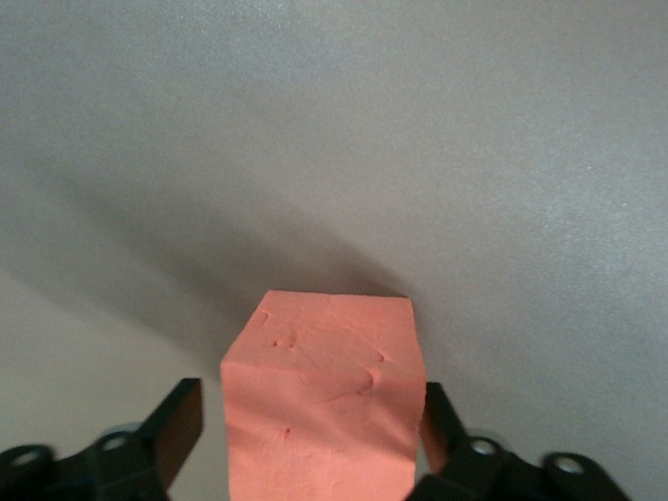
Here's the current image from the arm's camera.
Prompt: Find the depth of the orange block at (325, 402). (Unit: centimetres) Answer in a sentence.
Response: Along the camera's viewing axis, the orange block at (325, 402) is 11.4cm out.

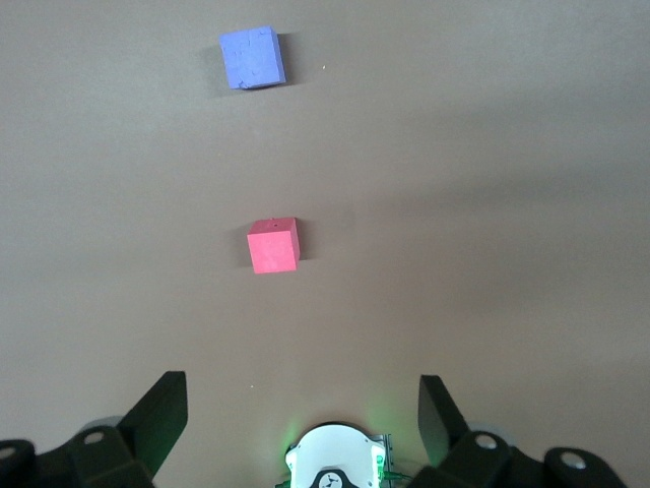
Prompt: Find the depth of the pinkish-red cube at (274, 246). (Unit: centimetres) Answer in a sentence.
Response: Along the camera's viewing axis, the pinkish-red cube at (274, 246) is 53.6cm out.

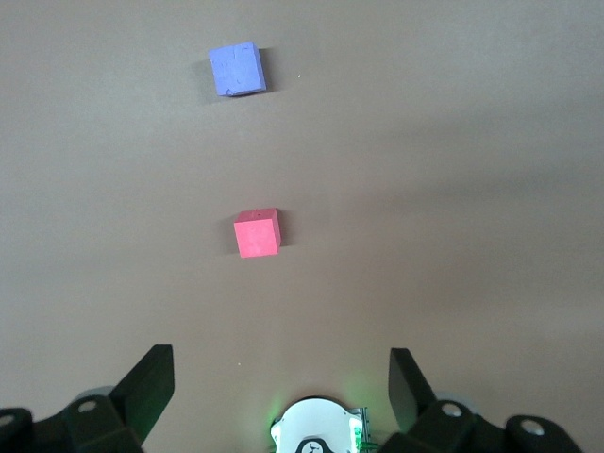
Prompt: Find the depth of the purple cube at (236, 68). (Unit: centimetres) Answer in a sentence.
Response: Along the camera's viewing axis, the purple cube at (236, 68) is 48.8cm out.

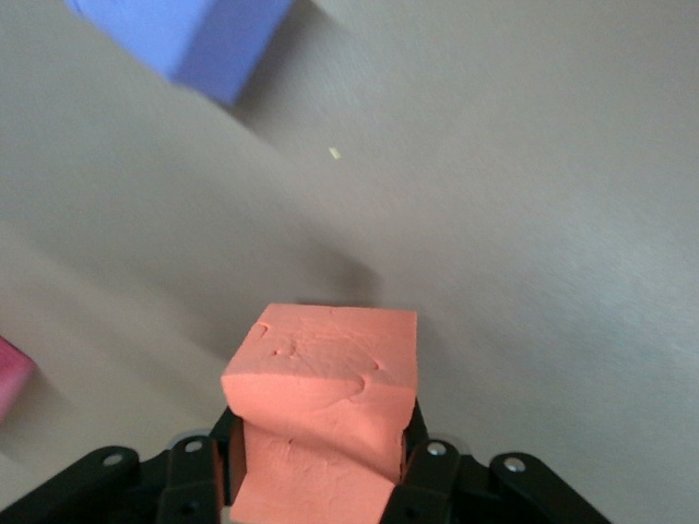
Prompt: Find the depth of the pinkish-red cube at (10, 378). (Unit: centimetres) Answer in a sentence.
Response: Along the camera's viewing axis, the pinkish-red cube at (10, 378) is 22.9cm out.

